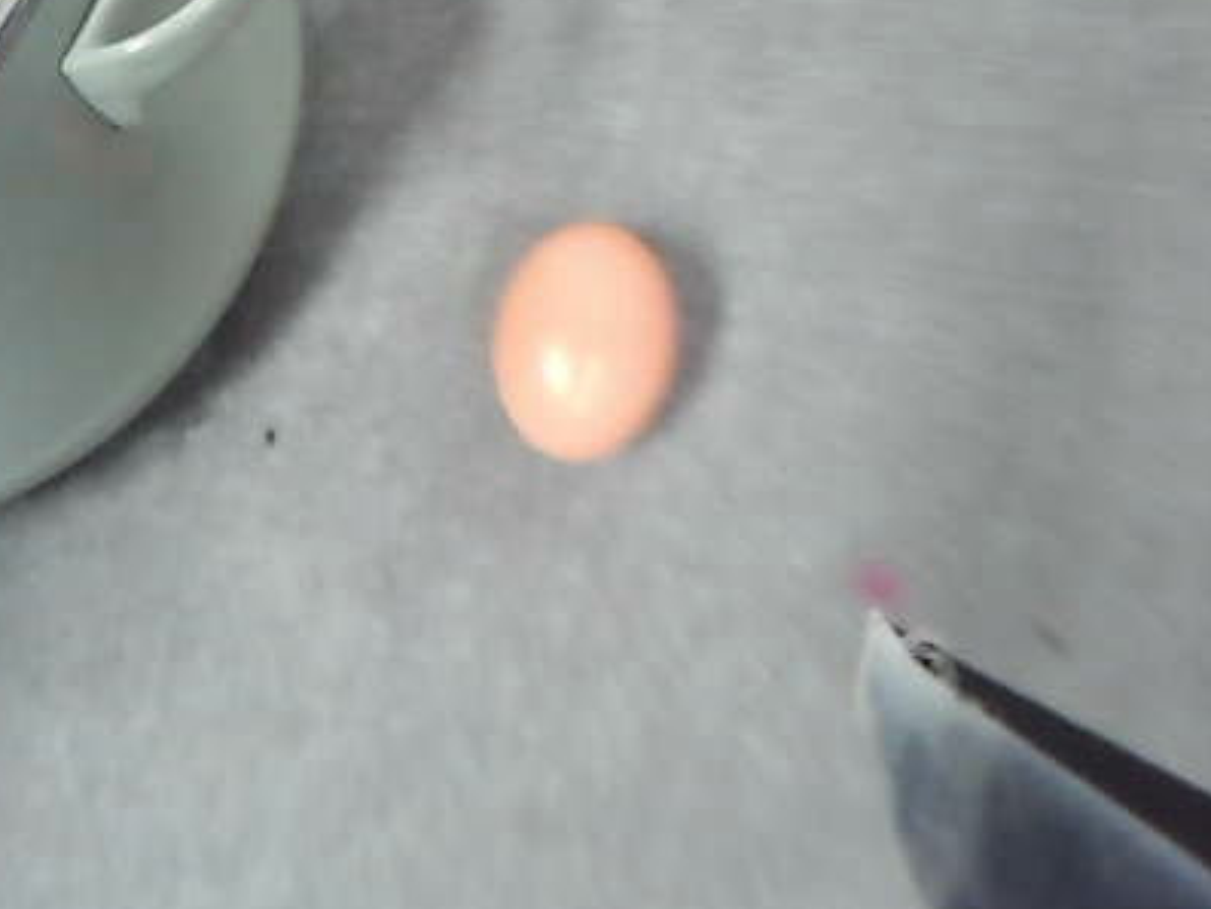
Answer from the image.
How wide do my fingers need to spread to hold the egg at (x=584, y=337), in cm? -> 4.5
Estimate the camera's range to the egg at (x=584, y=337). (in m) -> 0.318
